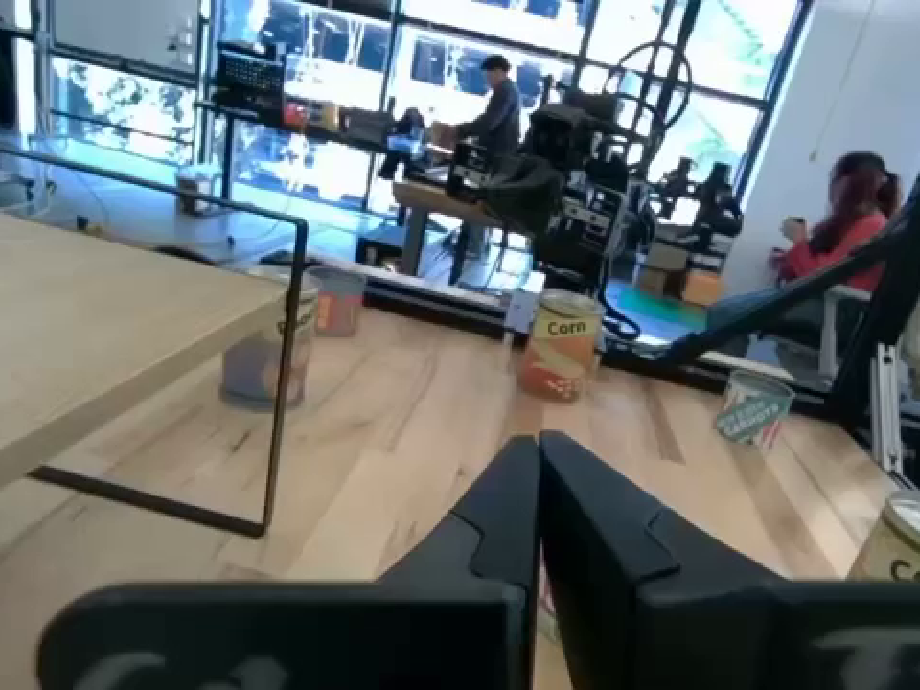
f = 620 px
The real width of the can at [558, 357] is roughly 7 cm.
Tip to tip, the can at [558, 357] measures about 10 cm.
